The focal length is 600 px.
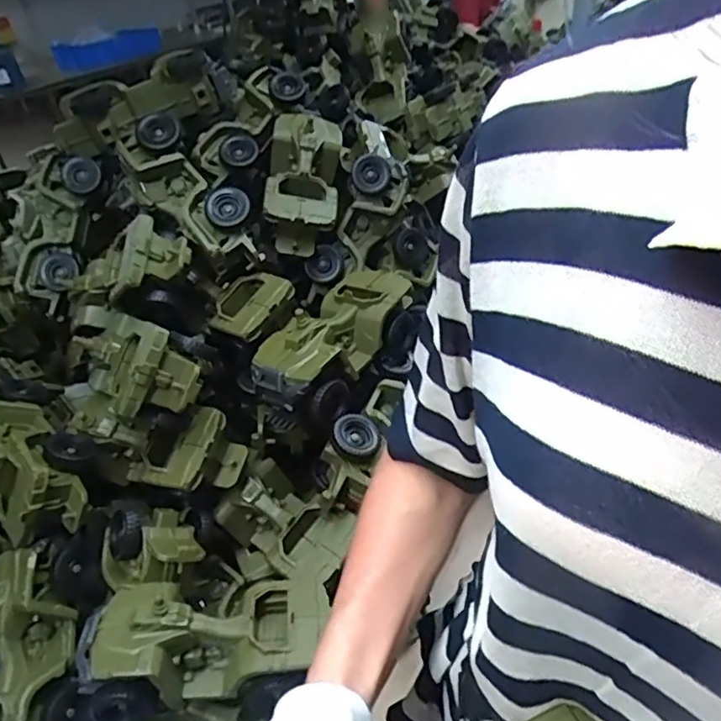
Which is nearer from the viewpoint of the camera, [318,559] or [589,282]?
[589,282]

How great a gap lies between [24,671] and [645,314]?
54.4 cm

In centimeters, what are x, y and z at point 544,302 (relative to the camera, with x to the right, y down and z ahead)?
(7.1, -2.2, 23.1)

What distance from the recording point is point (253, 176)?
69.2 cm

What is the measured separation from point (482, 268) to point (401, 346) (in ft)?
1.09

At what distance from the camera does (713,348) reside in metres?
0.18

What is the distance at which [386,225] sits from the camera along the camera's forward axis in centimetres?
70.0

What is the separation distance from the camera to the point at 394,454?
1.349 ft

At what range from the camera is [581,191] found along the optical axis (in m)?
0.22

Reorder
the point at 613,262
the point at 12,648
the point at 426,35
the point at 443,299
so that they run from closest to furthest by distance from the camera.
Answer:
1. the point at 613,262
2. the point at 443,299
3. the point at 12,648
4. the point at 426,35

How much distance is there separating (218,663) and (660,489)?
38.4 centimetres

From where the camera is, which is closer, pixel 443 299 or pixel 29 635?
pixel 443 299

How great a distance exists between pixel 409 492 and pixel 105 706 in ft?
0.89

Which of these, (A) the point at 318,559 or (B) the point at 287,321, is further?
(B) the point at 287,321

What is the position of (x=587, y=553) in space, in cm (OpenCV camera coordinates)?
(8.1, 6.8, 21.0)

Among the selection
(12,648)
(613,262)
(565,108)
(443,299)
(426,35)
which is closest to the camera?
(613,262)

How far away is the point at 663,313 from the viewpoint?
0.631 ft

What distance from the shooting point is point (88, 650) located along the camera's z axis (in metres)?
0.42

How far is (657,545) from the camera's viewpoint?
7.64 inches

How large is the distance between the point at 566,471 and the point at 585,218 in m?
0.09

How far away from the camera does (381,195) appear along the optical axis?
673mm

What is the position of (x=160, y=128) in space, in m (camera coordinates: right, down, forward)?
(-0.202, -0.234, 0.606)

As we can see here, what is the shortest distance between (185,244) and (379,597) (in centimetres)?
37.4
